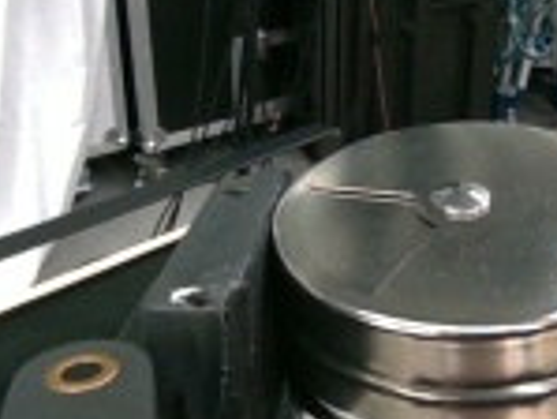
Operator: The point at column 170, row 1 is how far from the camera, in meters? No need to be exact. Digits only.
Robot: 1.99
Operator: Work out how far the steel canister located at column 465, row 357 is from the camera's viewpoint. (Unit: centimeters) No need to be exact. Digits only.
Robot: 6
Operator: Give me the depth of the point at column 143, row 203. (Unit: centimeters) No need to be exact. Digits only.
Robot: 34
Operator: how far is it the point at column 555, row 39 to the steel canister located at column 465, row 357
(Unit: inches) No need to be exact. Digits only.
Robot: 94
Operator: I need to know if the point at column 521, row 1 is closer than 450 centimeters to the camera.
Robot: Yep
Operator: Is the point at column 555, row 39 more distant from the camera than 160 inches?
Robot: Nope
